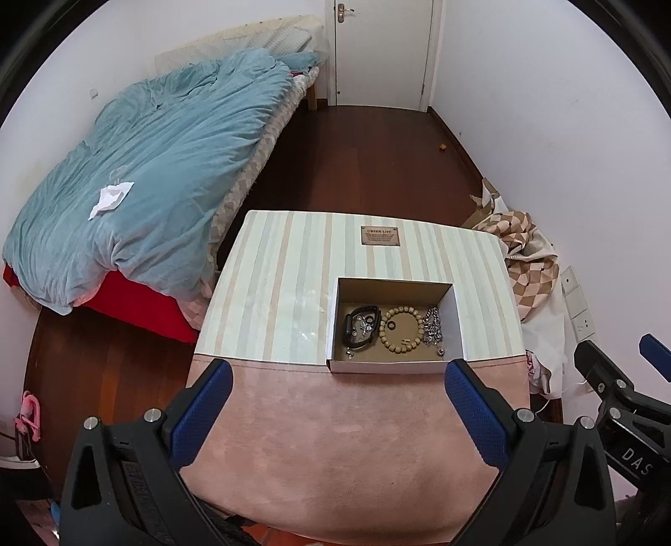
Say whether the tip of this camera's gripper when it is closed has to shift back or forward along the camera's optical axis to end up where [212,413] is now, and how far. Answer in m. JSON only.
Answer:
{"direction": "back", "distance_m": 0.045}

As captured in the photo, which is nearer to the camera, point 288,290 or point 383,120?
point 288,290

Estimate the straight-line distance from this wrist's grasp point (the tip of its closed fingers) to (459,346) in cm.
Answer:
25.1

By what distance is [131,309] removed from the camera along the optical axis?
0.542 m

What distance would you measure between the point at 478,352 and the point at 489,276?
0.545 ft

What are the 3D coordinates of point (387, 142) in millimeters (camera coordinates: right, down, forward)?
(349, -987, 1566)

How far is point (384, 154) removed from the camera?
4.800 feet

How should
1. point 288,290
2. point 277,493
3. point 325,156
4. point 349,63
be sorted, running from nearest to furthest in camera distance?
point 277,493
point 288,290
point 325,156
point 349,63

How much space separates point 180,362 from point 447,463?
0.901 m

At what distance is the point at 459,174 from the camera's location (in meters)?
1.391

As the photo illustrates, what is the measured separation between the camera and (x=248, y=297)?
0.425 metres

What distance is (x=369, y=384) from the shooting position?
34.9cm

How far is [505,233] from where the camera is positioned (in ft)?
2.453

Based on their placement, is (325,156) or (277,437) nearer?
(277,437)

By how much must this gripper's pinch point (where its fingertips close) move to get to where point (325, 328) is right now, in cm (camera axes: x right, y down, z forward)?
(-1.8, 3.2, 26.6)

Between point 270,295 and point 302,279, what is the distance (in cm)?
6.3

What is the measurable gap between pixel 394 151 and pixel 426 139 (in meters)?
0.391

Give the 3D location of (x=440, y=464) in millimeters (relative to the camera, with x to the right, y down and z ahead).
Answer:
(146, 254, 280)

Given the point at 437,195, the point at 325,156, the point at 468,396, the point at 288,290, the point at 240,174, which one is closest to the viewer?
the point at 468,396

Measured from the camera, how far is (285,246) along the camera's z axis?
0.482 m

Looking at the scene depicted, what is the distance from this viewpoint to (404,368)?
320 millimetres

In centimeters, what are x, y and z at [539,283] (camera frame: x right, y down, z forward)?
(67.6, -0.5, 67.0)

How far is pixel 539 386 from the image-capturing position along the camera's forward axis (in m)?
0.593

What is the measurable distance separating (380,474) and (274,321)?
283 mm

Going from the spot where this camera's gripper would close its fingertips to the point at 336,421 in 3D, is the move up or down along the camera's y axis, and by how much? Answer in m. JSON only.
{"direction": "down", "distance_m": 0.153}

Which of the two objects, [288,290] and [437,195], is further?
[437,195]

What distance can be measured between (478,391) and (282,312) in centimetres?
35.9
